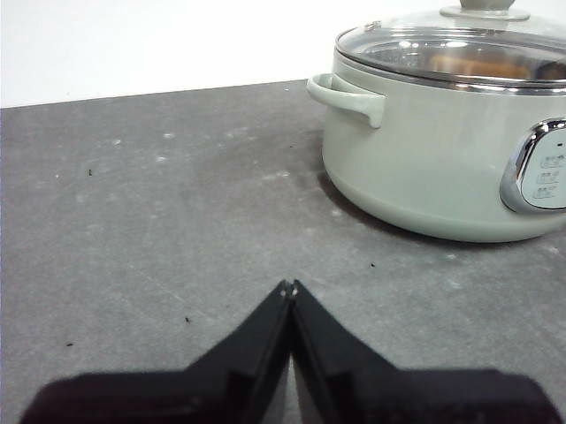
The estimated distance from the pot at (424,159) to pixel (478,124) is 4 centimeters.
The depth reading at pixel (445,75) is 27 centimeters.
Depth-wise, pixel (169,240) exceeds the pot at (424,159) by 5 centimeters.
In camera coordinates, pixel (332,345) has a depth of 9 centimeters.
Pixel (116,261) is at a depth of 32 centimeters.
